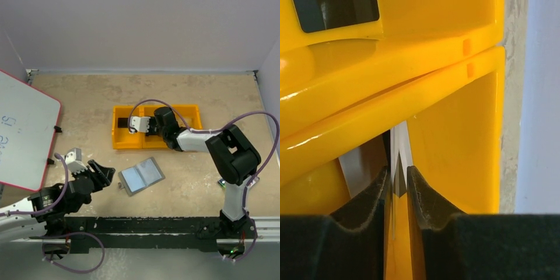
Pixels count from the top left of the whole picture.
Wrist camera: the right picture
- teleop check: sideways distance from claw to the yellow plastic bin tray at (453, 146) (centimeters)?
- My estimate is 3.5 cm to the right.
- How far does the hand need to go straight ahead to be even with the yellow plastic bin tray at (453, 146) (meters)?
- The yellow plastic bin tray at (453, 146): 0.018 m.
